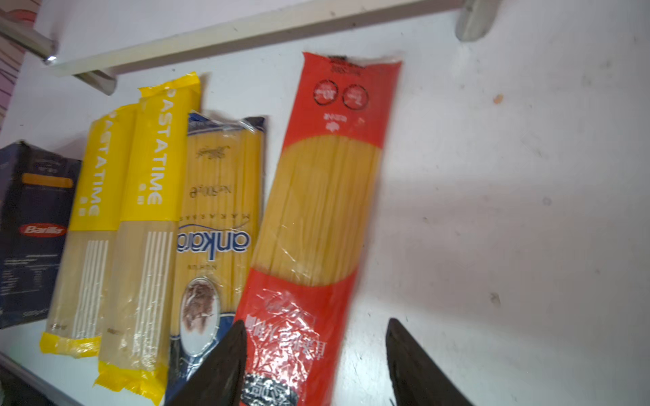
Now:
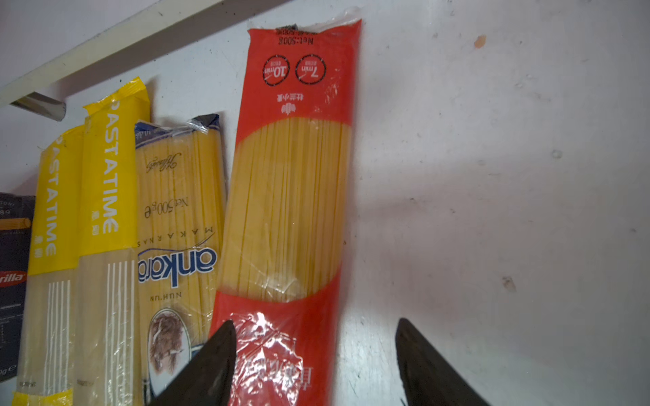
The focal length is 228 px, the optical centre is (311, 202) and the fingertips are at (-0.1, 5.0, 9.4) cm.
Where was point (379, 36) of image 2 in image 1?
[415, 77]
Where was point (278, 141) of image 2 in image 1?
[320, 152]
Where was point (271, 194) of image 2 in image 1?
[308, 195]
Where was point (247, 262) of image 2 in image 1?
[281, 248]
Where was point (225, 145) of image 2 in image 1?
[266, 145]
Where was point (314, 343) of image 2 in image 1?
[330, 323]
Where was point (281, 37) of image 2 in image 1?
[333, 66]
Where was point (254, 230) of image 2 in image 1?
[290, 223]
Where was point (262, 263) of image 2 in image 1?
[294, 251]
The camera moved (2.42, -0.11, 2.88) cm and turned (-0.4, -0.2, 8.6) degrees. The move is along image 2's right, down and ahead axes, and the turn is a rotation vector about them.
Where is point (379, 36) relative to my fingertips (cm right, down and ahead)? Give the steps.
Match in image 1: (415, 77)
Lens distortion: small
Corrected for the turn = (415, 77) rotated by (0.4, 0.2, -8.6) degrees = (396, 60)
Parallax in y = 60 - 36 = 24 px
Pixels from centre = 60 - 202 = -142 px
Depth = (focal length * move down - pixels from centre * move ahead) / parallax = (228 * (-0.11) - (-142) * 2.88) / 24 = (-25.08 - (-408.96)) / 24 = 383.88 / 24 = 16.0 cm
Right of the camera ≈ 4.8 cm
Down from the camera ≈ -11.0 cm
From the fingertips = (right, down, depth) - fingertips = (4.8, -11.0, 16.0) - (-0.1, 5.0, 9.4) = (4.9, -16.0, 6.6) cm
Between the fingers? no
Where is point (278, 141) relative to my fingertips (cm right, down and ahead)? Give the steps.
Match in image 1: (320, 152)
Lens distortion: small
Corrected for the turn = (320, 152) rotated by (0.4, 0.2, -8.6) degrees = (313, 149)
Parallax in x = 313 - 278 = 35 px
Pixels from centre = 313 - 311 = 2 px
Depth = (focal length * move right - pixels from centre * move ahead) / parallax = (228 * 2.42 - 2 * 2.88) / 35 = (551.76 - 5.76) / 35 = 546 / 35 = 15.6 cm
Right of the camera ≈ -2.3 cm
Down from the camera ≈ -3.9 cm
From the fingertips = (right, down, depth) - fingertips = (-2.3, -3.9, 15.6) - (-0.1, 5.0, 9.4) = (-2.2, -8.9, 6.2) cm
Between the fingers? no
